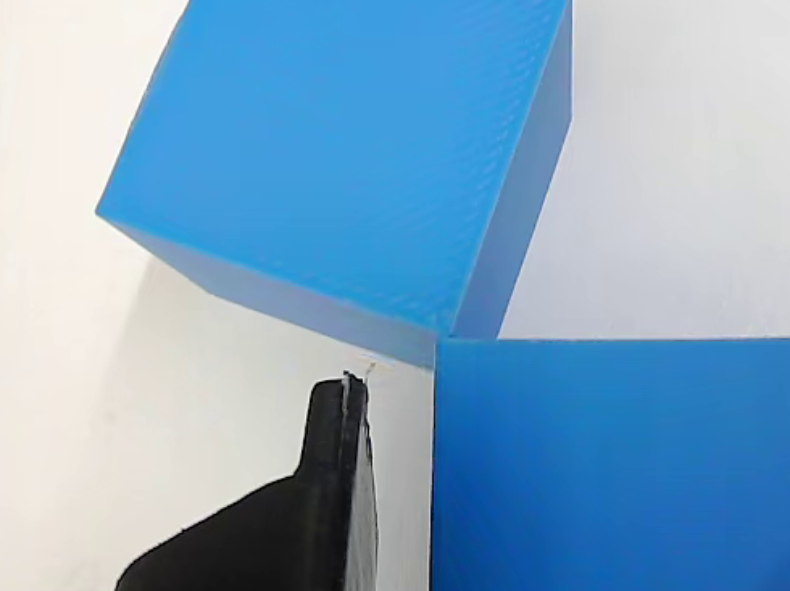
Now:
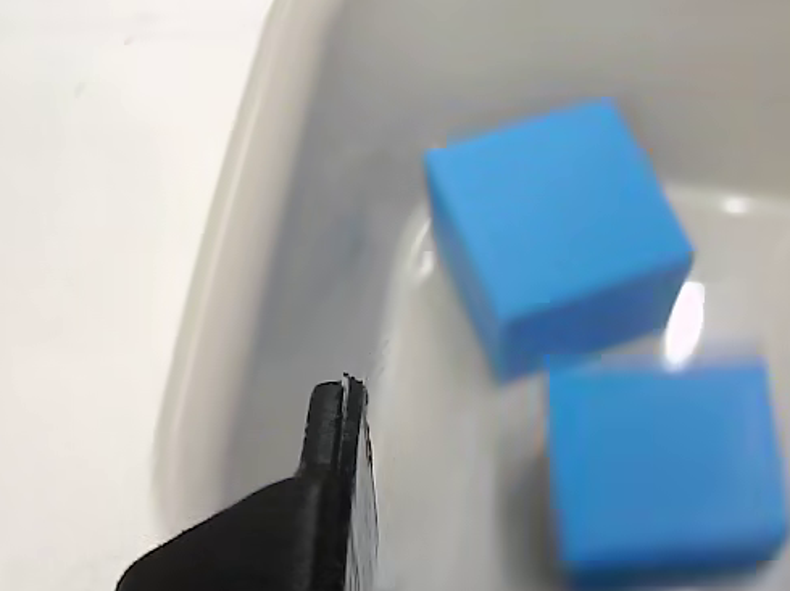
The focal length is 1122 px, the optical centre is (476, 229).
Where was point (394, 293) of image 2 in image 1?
out of view
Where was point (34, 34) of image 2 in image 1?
out of view
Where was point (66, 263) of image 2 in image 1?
out of view
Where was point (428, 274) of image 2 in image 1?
out of view
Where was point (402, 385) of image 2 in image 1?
out of view
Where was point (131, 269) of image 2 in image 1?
out of view
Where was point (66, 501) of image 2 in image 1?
out of view
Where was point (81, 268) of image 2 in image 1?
out of view
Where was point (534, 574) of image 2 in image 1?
out of view
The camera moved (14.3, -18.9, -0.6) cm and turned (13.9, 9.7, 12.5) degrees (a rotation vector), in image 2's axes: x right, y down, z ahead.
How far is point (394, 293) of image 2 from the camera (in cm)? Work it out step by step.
Same point in image 1: out of view, so can't triangulate
Estimated depth ≈ 28.4 cm
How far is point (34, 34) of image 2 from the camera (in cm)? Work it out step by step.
Same point in image 1: out of view, so can't triangulate
Estimated depth ≈ 32.7 cm
